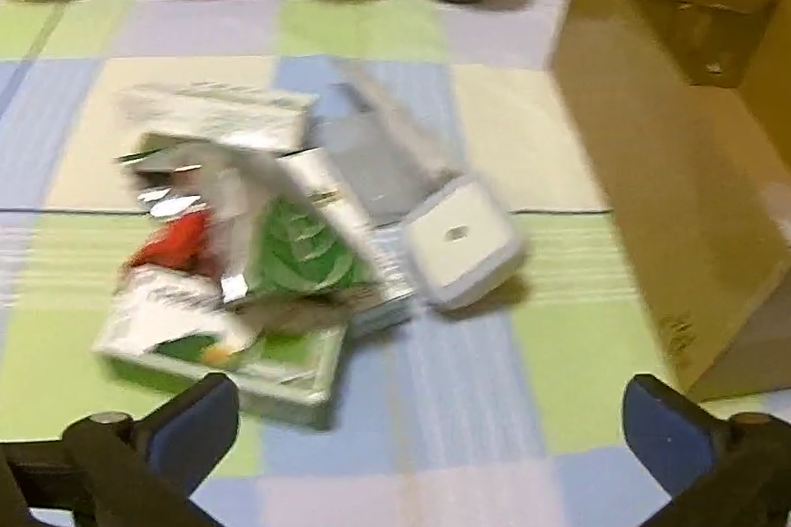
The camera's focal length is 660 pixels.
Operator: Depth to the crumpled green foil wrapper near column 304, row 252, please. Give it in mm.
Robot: 323 mm
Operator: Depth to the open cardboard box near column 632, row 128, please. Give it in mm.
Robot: 420 mm
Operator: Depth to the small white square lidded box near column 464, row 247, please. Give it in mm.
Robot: 368 mm
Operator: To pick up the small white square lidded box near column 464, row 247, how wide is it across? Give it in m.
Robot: 0.063 m
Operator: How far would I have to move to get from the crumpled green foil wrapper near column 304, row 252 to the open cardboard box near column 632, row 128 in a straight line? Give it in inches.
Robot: 9.1 in
